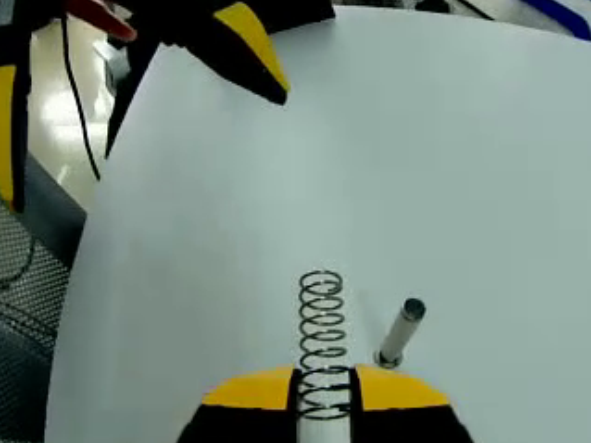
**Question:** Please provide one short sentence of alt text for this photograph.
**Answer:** A robotic workspace viewed from a gripper, showing small metal parts on a white surface.

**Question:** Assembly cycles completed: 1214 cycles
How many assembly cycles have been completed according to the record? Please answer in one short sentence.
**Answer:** A total of 1214 assembly cycles have been completed.

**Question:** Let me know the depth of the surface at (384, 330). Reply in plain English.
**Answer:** Seen from the camera, the surface at (384, 330) lies at a depth of 9.0 in.

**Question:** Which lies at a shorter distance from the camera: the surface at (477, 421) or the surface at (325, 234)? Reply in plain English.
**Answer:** Between the surface at (477, 421) and the surface at (325, 234), the lens is nearest to the surface at (477, 421).

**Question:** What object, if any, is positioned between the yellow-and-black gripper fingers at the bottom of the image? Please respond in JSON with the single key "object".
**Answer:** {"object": "spring"}

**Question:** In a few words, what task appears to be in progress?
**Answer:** Handling small mechanical parts

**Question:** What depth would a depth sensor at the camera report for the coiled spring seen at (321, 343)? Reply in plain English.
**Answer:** Seen from the camera, the coiled spring seen at (321, 343) lies at a depth of 8.8 in.

